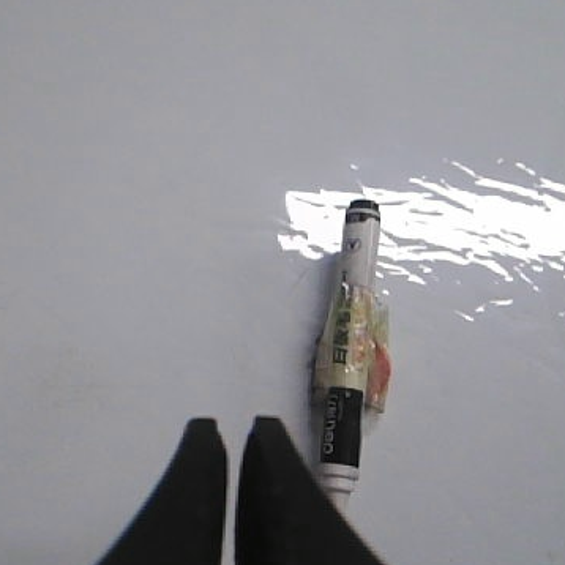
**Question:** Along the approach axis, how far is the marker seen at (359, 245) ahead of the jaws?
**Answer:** That'd be 0.198 m.

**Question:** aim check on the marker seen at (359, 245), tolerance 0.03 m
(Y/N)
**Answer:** N.

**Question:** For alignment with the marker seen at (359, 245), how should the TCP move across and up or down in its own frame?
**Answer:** You'd move 0.053 m to the right and 0.036 m down.

